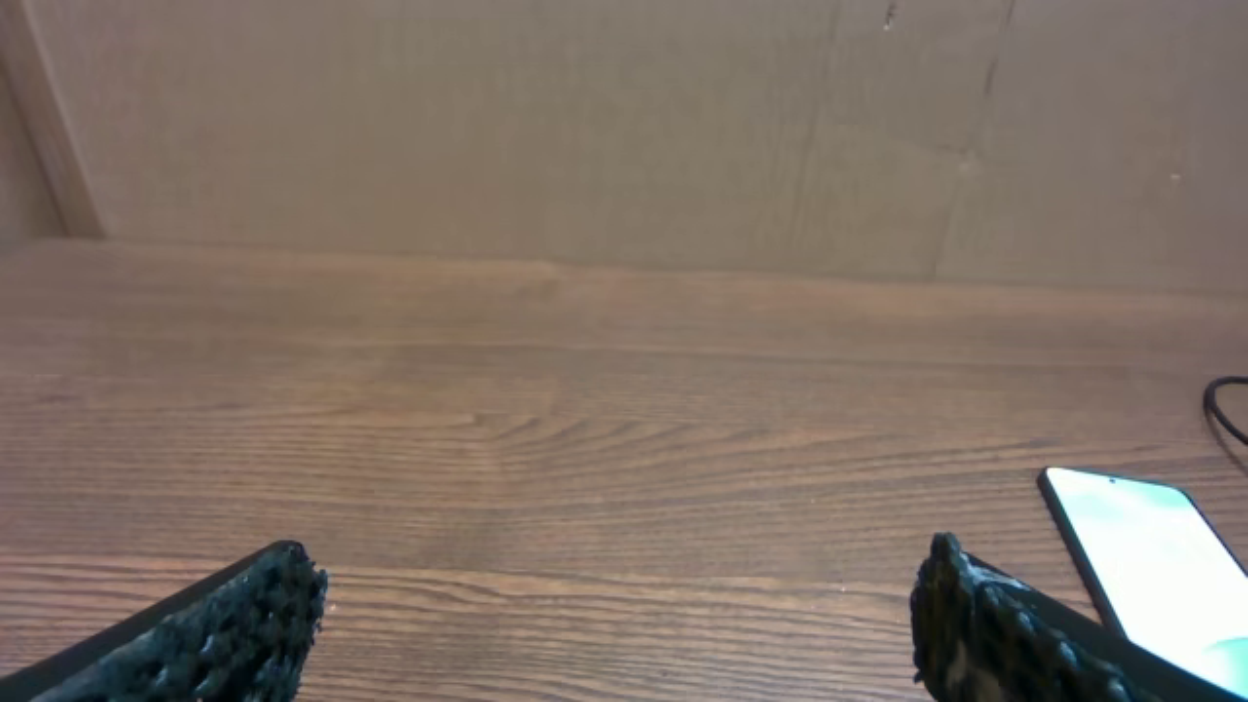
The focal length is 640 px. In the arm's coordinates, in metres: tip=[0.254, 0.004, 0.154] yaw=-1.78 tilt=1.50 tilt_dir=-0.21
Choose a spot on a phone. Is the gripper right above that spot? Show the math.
Phone: at (1163, 574)
Spot straight below the gripper: below the image
Error right in the image ~ 0.273 m
Error up in the image ~ 0.145 m
Image right, in the arm's axes = (cos(yaw), sin(yaw)) = (cos(-1.78), sin(-1.78)) = (-0.208, -0.978)
Image up, in the arm's axes = (-sin(yaw), cos(yaw)) = (0.978, -0.208)
Move = error right * image right + error up * image up = 0.273 * (-0.208, -0.978) + 0.145 * (0.978, -0.208) = (0.085, -0.297) m
Target = tip + move = (0.254, 0.004) + (0.085, -0.297) = (0.339, -0.293) m
Distance to move = sqrt(0.085**2 + (-0.297)**2) = 0.309 m
Lined up (within 0.02 m)? 0.309 >= 0.02, so no
